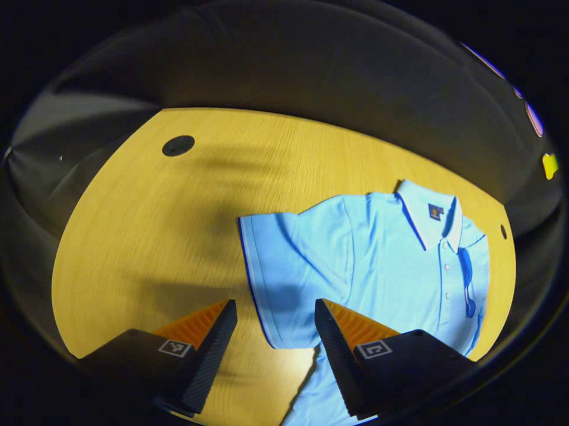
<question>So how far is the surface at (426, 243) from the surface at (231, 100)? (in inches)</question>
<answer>16.1 in</answer>
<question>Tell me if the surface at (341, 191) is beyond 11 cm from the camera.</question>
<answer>yes</answer>
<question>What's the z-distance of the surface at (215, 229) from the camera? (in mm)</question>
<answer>196 mm</answer>
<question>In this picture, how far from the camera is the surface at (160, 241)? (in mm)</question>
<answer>178 mm</answer>
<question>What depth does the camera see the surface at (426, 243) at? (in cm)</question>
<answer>21.3 cm</answer>
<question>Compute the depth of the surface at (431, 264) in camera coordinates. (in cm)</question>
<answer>19.9 cm</answer>
